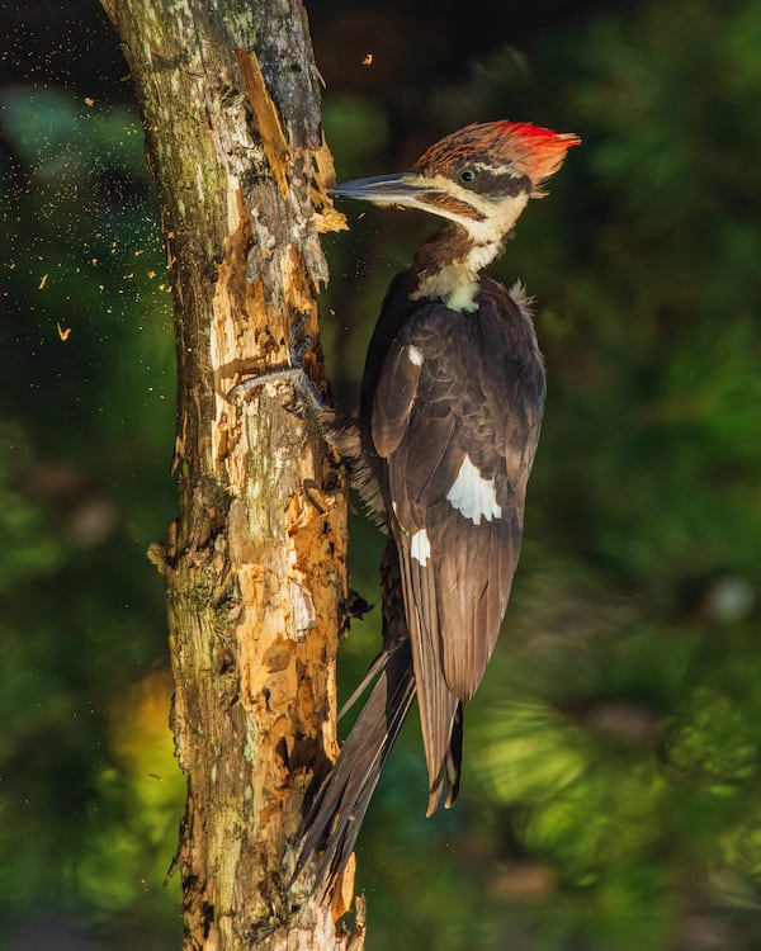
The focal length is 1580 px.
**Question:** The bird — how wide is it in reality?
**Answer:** roughly 9.3 centimetres

